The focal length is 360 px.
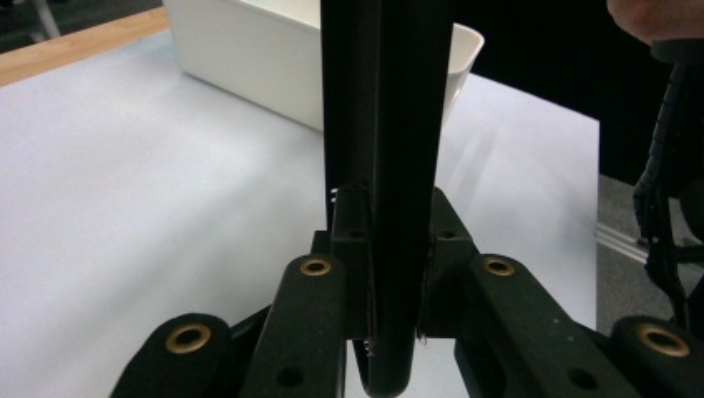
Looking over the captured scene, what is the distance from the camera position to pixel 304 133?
326mm

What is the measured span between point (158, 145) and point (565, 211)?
1.128 ft

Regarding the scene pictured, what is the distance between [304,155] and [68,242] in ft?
0.564

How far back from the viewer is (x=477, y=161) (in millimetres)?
338

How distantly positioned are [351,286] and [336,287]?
1.1 cm

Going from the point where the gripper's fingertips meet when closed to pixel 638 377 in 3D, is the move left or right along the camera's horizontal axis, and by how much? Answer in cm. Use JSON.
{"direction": "right", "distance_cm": 3.3}

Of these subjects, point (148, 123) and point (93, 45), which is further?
point (93, 45)

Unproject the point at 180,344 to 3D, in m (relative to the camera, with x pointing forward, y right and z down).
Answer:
(0.057, -0.027, 0.023)

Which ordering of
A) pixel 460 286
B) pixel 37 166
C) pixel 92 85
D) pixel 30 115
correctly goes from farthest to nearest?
pixel 92 85 > pixel 30 115 > pixel 37 166 > pixel 460 286

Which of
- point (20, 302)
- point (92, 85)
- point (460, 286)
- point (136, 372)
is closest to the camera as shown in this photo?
point (136, 372)

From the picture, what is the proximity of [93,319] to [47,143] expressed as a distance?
6.49 inches

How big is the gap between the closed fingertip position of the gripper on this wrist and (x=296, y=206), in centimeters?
16.2

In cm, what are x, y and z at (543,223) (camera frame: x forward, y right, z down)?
(29.4, 15.7, 1.9)

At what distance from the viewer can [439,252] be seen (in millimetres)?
75

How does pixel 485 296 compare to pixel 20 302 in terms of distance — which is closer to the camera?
pixel 485 296

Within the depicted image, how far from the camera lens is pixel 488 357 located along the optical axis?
68 mm

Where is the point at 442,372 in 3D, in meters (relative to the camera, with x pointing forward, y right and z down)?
(0.199, 0.050, 0.096)

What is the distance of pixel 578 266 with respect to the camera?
0.877ft

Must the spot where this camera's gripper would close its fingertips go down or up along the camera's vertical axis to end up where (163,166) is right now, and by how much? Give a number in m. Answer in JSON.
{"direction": "up", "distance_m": 0.027}

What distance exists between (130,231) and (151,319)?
0.218 ft

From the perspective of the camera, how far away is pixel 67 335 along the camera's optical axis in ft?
0.601

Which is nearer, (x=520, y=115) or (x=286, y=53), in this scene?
(x=286, y=53)

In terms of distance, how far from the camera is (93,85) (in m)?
0.332

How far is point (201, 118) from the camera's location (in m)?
0.321

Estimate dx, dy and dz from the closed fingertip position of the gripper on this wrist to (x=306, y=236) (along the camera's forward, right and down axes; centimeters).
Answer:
(13.7, -4.1, 2.3)

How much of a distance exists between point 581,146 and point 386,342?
0.400m

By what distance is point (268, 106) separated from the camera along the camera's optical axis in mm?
336
